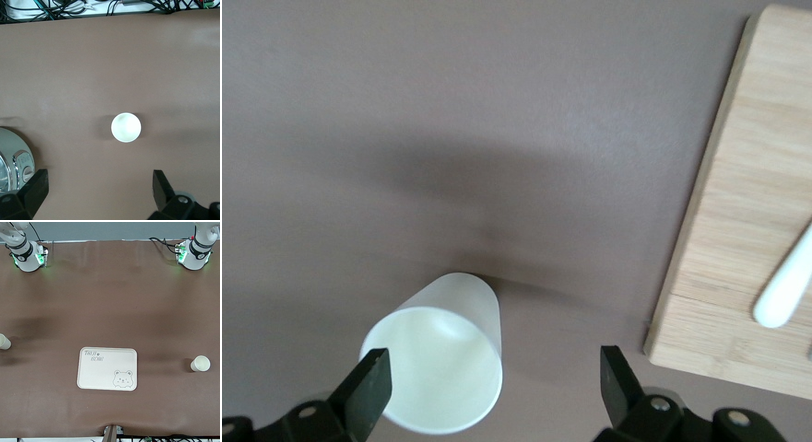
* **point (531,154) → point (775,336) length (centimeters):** 21.0
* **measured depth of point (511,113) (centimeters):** 23.6
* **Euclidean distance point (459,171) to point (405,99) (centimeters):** 6.0
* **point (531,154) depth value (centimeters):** 24.1
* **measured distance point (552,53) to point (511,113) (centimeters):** 4.6
